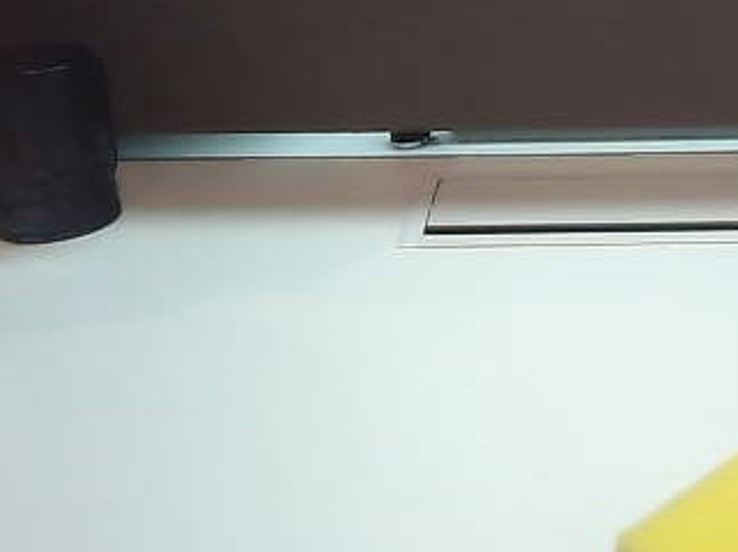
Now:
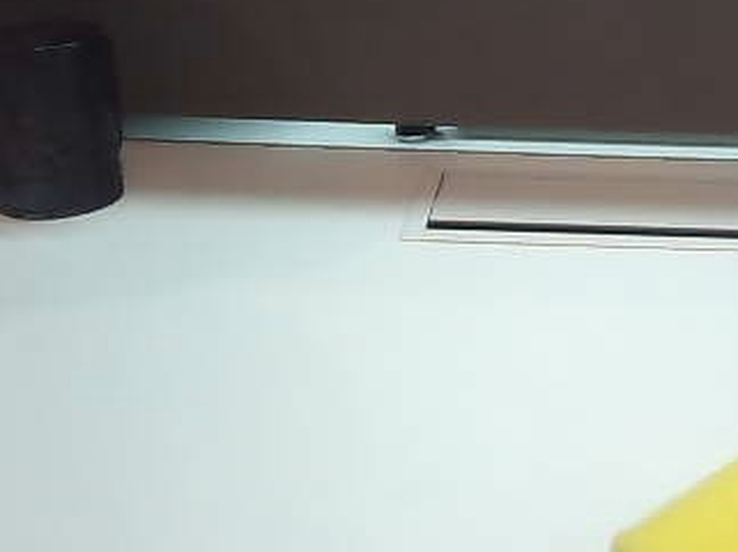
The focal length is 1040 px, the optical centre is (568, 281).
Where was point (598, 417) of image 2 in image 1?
[601, 416]
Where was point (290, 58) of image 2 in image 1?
[281, 71]
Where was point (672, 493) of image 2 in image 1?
[677, 489]
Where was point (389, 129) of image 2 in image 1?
[385, 137]
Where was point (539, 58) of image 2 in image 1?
[529, 59]
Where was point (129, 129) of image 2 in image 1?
[125, 149]
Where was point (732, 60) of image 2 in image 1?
[722, 52]
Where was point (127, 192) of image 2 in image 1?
[125, 211]
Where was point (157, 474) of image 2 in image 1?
[161, 493]
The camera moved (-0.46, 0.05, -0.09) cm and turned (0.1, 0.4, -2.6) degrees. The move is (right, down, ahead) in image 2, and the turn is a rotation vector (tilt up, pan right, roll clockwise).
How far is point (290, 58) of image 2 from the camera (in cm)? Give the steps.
Match in image 1: (281, 71)
Lens distortion: small
With the camera's turn undone = (281, 71) rotated by (-0.1, -0.4, 2.6) degrees = (283, 60)
Parallax in x = 283 - 290 = -7 px, too small to triangulate
Depth by eye ≈ 70.8 cm
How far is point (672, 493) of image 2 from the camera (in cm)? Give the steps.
Match in image 1: (677, 489)
Lens distortion: small
With the camera's turn undone = (677, 489) rotated by (-0.1, -0.4, 2.6) degrees = (660, 495)
Parallax in x = 660 - 672 = -12 px
Pixels from centre = 660 - 568 = 92 px
Depth = (focal length * move right - pixels from centre * move ahead) / parallax = (1040 * (-0.46) - 92 * (-0.09)) / (-12) = (-478.4 - (-8.28)) / (-12) = -470.12 / (-12) = 39.2 cm
